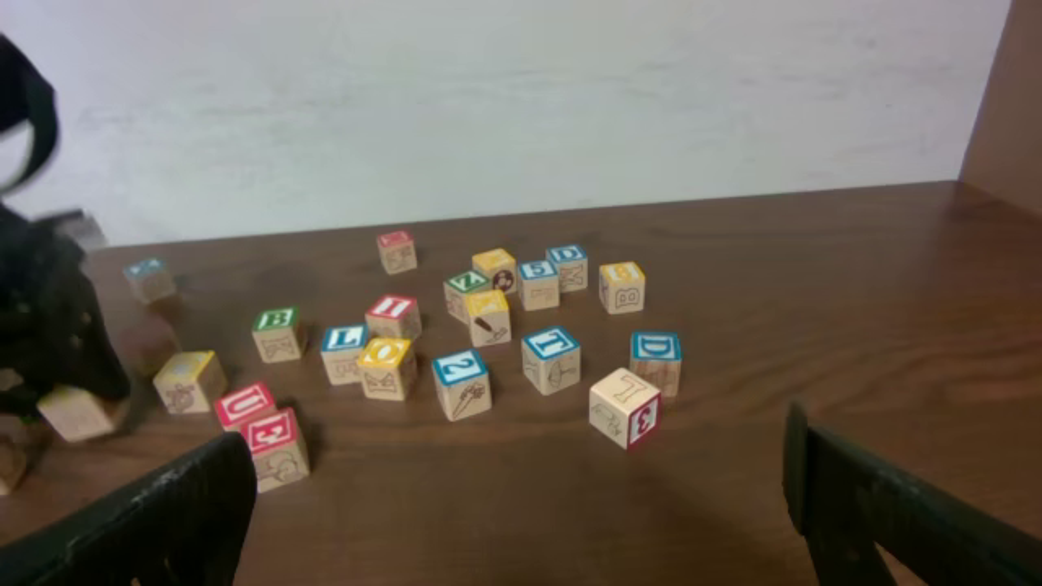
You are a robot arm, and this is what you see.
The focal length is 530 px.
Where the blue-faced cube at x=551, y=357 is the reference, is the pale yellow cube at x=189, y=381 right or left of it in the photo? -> left
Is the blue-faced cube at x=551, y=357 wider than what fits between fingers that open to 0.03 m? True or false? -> true
